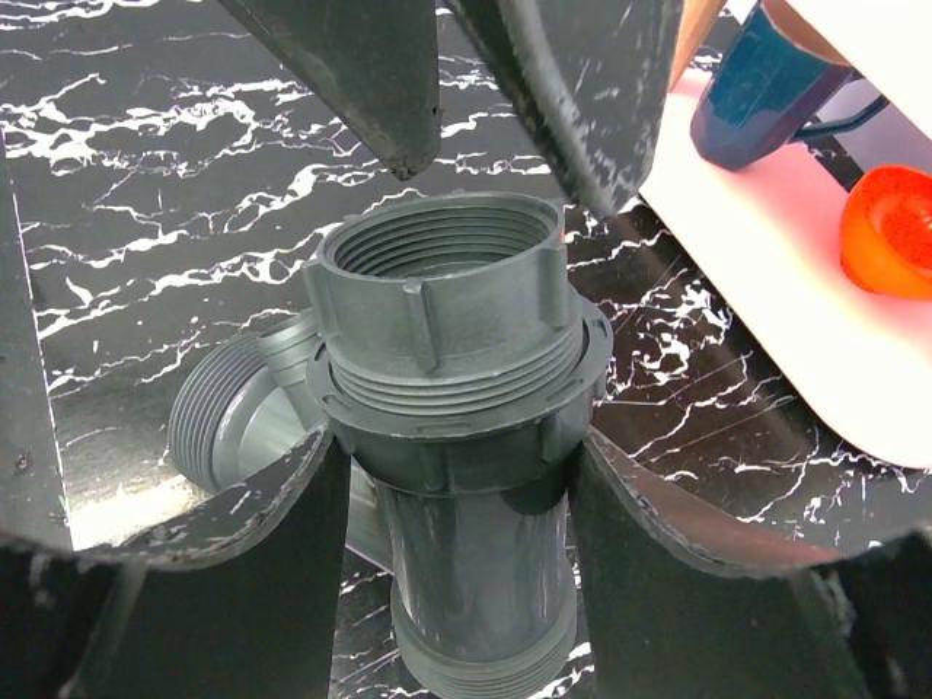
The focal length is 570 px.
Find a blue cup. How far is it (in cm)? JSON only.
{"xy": [762, 98], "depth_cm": 40.3}
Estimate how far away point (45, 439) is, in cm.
30.2
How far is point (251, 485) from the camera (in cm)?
9.8
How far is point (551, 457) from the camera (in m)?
0.117
